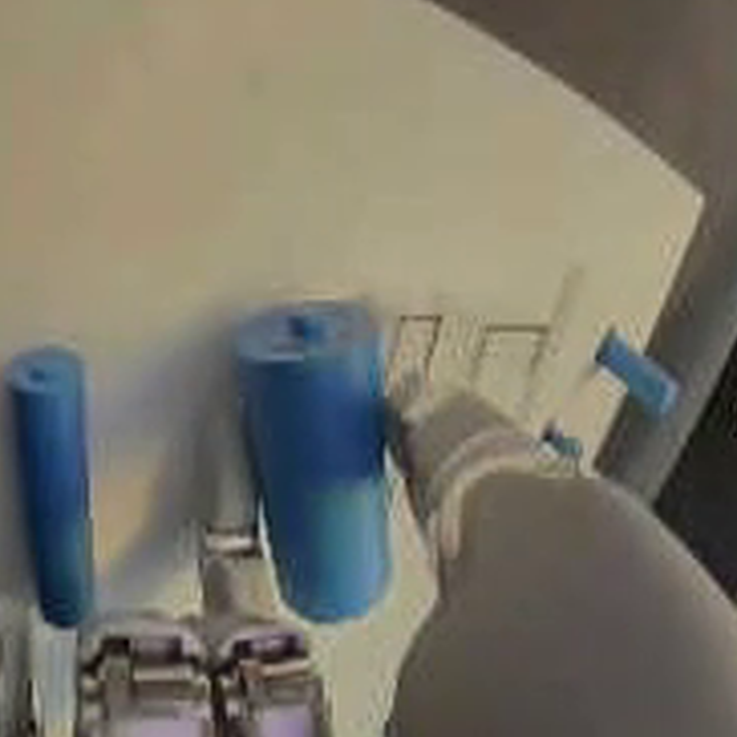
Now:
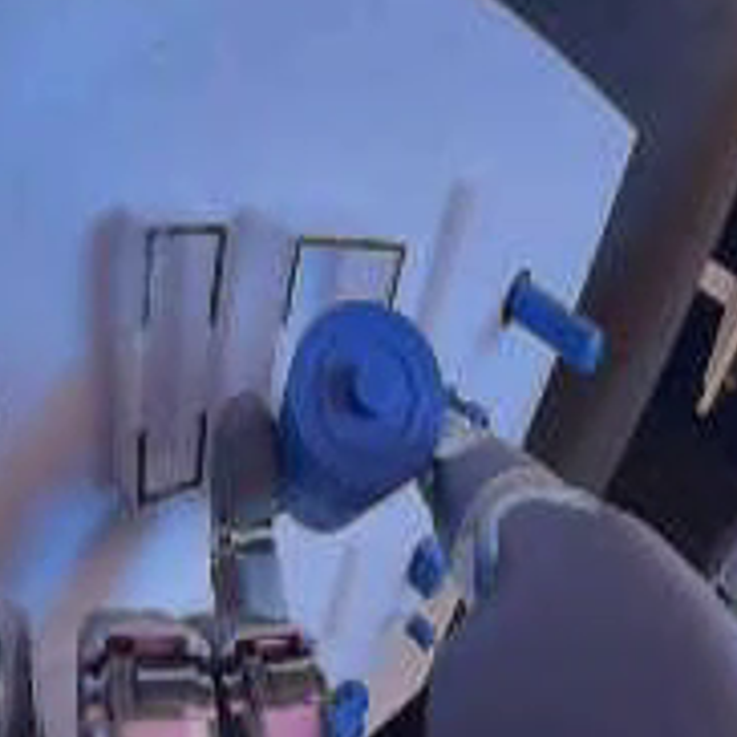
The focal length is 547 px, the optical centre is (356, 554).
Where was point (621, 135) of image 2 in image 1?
[688, 201]
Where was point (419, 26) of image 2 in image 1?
[557, 148]
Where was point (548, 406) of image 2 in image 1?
[618, 432]
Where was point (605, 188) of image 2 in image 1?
[675, 249]
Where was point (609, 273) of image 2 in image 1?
[674, 317]
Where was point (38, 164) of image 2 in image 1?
[314, 258]
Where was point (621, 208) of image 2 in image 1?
[686, 263]
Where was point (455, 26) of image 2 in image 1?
[580, 143]
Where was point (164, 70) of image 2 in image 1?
[398, 194]
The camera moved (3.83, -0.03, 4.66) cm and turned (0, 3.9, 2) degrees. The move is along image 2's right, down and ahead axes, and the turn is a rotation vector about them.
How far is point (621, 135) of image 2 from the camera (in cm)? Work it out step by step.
Same point in image 1: (688, 201)
Lens distortion: too large to triangulate
Estimated depth: about 23.8 cm
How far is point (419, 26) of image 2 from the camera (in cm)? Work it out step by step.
Same point in image 1: (557, 148)
Lens distortion: too large to triangulate
Estimated depth: about 12.5 cm
